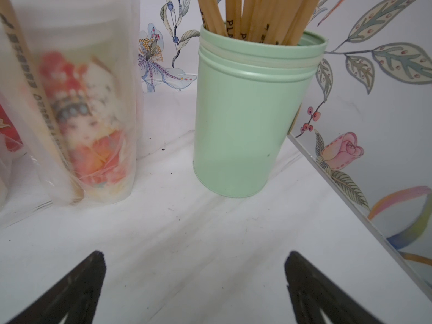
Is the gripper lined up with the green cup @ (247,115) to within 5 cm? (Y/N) N
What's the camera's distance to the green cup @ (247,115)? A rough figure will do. 17 cm
